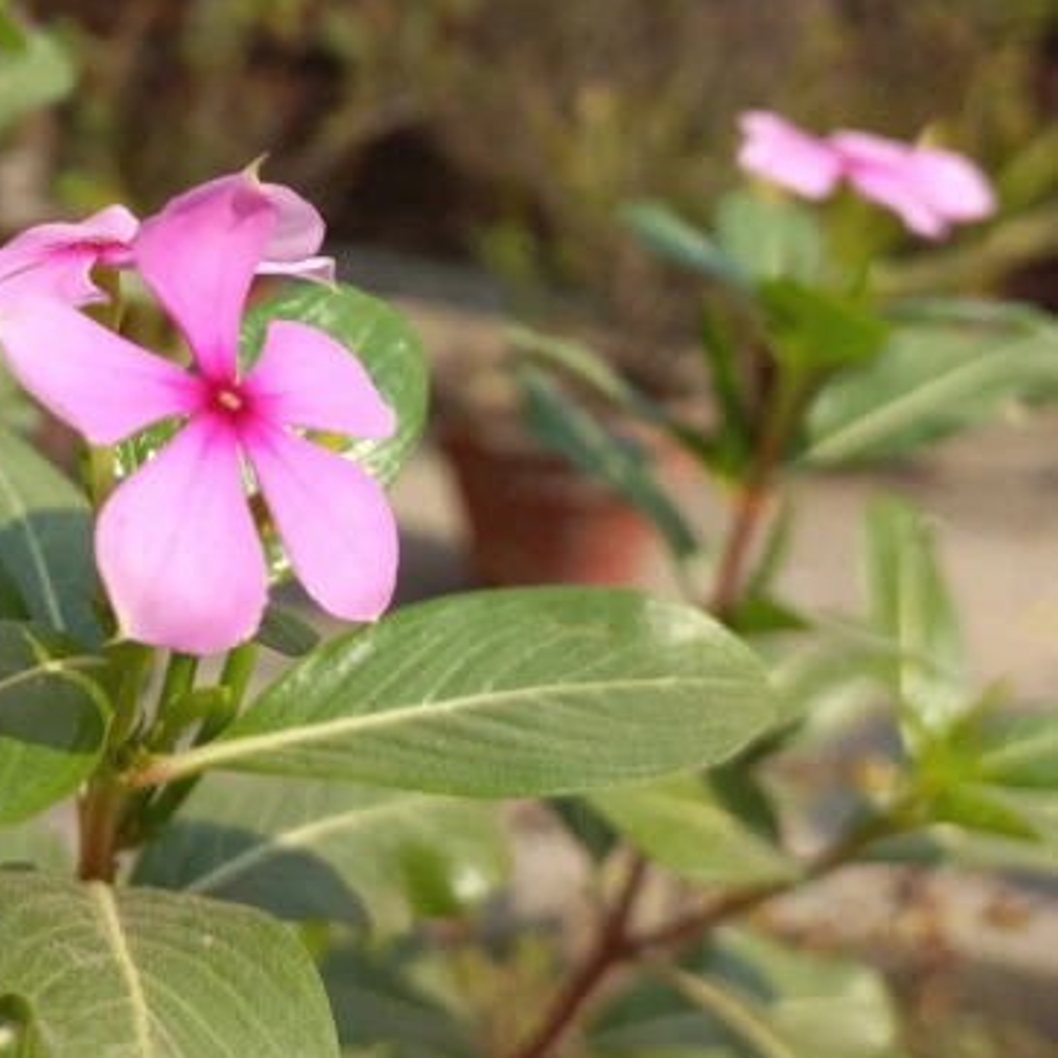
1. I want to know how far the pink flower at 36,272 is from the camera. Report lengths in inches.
Roughly 10.3 in
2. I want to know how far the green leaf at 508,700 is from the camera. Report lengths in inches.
Roughly 10.9 in
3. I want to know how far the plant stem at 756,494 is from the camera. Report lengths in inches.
Roughly 16.9 in
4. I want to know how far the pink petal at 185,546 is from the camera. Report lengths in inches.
Roughly 9.7 in
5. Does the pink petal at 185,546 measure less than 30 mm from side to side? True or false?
True
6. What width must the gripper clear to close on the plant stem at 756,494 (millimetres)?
Roughly 5 mm
